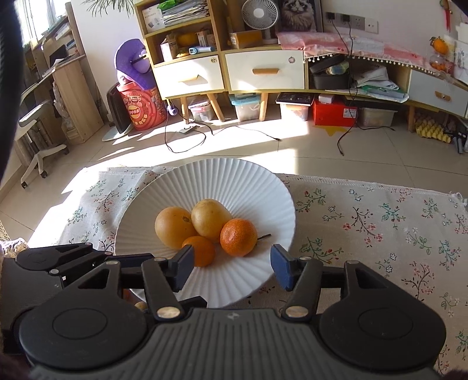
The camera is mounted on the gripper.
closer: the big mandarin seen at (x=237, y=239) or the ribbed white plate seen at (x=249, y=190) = The big mandarin
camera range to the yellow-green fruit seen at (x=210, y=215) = 22.1 cm
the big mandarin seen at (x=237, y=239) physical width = 3.6 cm
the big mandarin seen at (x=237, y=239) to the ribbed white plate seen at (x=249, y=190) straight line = 8.6 cm
